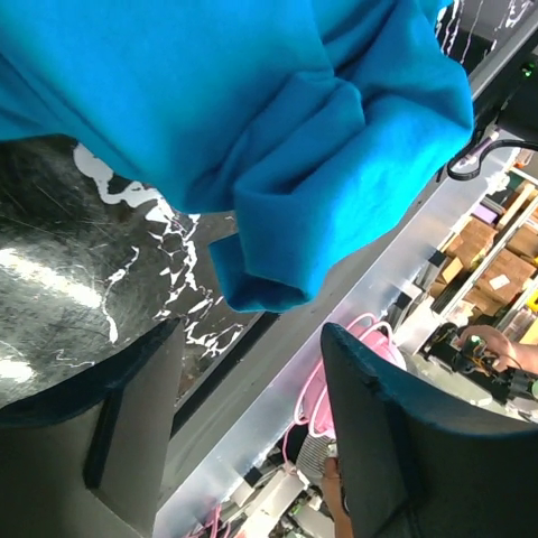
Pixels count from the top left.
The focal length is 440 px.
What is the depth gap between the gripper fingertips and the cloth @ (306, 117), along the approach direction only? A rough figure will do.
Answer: 4cm.
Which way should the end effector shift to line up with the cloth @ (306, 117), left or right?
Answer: Right.
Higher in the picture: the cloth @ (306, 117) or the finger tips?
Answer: The cloth @ (306, 117).
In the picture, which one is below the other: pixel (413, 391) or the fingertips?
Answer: Pixel (413, 391).
